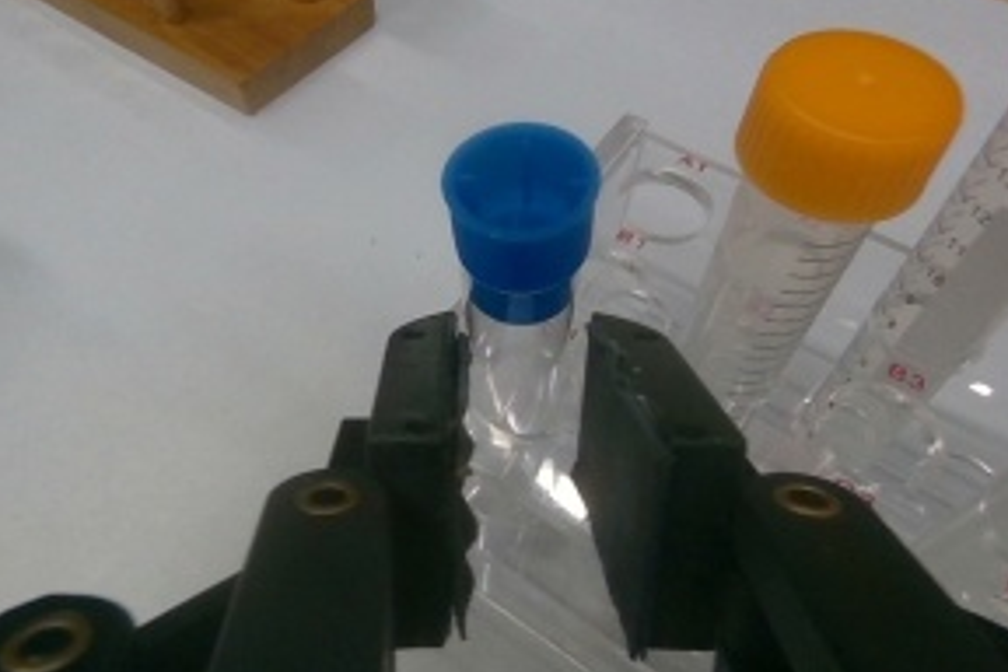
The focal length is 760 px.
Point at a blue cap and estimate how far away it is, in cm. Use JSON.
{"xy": [523, 176], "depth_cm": 6.6}
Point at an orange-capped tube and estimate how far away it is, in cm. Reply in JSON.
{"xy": [852, 117], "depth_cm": 7.7}
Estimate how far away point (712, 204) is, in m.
0.140
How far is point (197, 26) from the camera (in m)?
0.266
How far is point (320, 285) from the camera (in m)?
0.220
